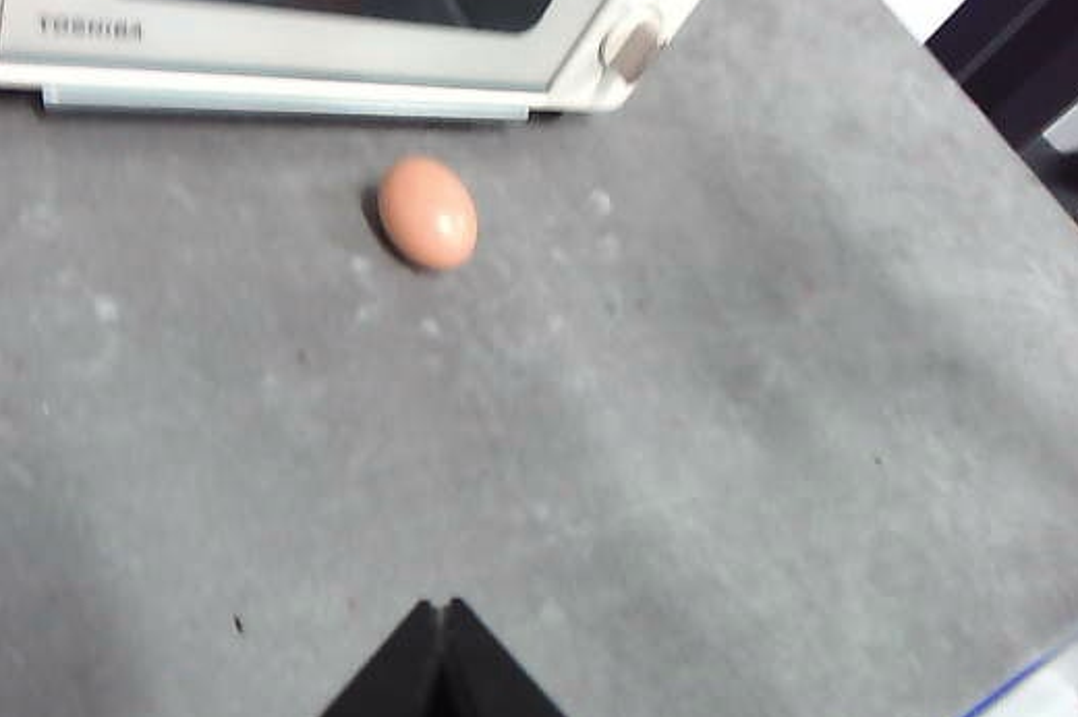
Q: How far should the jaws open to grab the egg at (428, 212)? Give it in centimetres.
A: In reality, the egg at (428, 212) is 5.8 centimetres wide.
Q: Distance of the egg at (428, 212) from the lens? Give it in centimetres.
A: The range from the camera to the egg at (428, 212) is 44.7 centimetres.
